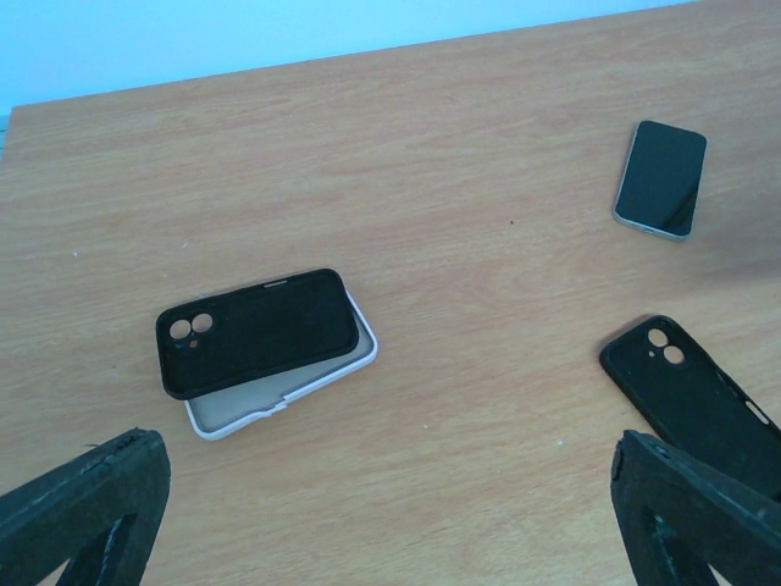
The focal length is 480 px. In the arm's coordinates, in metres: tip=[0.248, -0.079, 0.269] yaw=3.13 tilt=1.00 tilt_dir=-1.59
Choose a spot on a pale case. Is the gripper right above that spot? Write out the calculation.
Pale case: at (311, 388)
Going straight down, the gripper lands at: (382, 544)
Error right in the image ≈ -0.057 m
Error up in the image ≈ 0.104 m
Image right, in the arm's axes = (cos(yaw), sin(yaw)) = (cos(3.13), sin(3.13)) = (-1.000, 0.012)
Image up, in the arm's axes = (-sin(yaw), cos(yaw)) = (-0.012, -1.000)
Move = error right × image right + error up × image up = -0.057 × (-1.000, 0.012) + 0.104 × (-0.012, -1.000) = (0.056, -0.105) m
New position = tip + move = (0.248, -0.079) + (0.056, -0.105) = (0.304, -0.184) m
Length of the move = √(0.056² + (-0.105)²) = 0.119 m
Lined up (within 0.02 m)? 0.119 ≥ 0.02, so no
